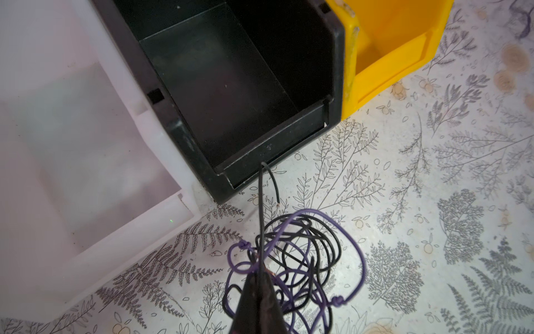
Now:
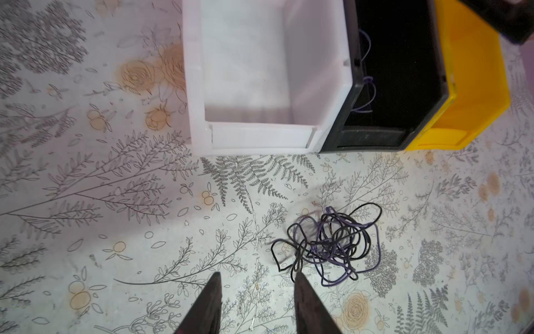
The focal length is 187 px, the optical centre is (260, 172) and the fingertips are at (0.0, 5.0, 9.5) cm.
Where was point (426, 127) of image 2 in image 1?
[347, 81]
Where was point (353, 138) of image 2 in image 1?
[250, 162]
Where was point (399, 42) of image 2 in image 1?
out of view
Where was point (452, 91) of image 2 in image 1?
[346, 18]
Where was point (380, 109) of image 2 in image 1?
[288, 82]
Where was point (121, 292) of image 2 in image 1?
out of view
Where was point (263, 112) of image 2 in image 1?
[145, 188]
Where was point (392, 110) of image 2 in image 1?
[300, 75]
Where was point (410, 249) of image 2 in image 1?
[424, 225]
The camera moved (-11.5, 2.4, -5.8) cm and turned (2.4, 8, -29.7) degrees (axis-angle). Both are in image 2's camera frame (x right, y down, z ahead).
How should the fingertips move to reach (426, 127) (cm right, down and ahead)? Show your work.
In image 1: (347, 81)
Lens distortion: small
With the camera's turn undone = (347, 81) rotated by (-2.4, -8, 29.7) degrees = (345, 140)
Parallax in x = 345 - 426 = -81 px
Pixels from centre = 345 - 260 = 85 px
Depth = (focal length * move right - pixels from centre * move ahead) / parallax = (187 * (-11.5) - 85 * (-5.8)) / (-81) = (-2150.5 - (-493)) / (-81) = -1657.5 / (-81) = 20.5 cm
Right of the camera: about 18.2 cm
Down from the camera: about -4.7 cm
From the fingertips = (right, down, depth) - fingertips = (18.2, -4.7, 20.5) - (0.0, 5.0, 9.5) = (18.2, -9.7, 11.0) cm
Between the fingers? no
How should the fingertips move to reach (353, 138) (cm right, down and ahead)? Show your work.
In image 1: (250, 162)
Lens distortion: small
With the camera's turn undone = (250, 162) rotated by (-2.4, -8, 29.7) degrees = (229, 159)
Parallax in x = 229 - 353 = -124 px
Pixels from centre = 229 - 260 = -31 px
Depth = (focal length * move right - pixels from centre * move ahead) / parallax = (187 * (-11.5) - (-31) * (-5.8)) / (-124) = (-2150.5 - 179.8) / (-124) = -2330.3 / (-124) = 18.8 cm
Right of the camera: about 9.3 cm
Down from the camera: about -3.2 cm
From the fingertips = (right, down, depth) - fingertips = (9.3, -3.2, 18.8) - (0.0, 5.0, 9.5) = (9.3, -8.2, 9.3) cm
Between the fingers? no
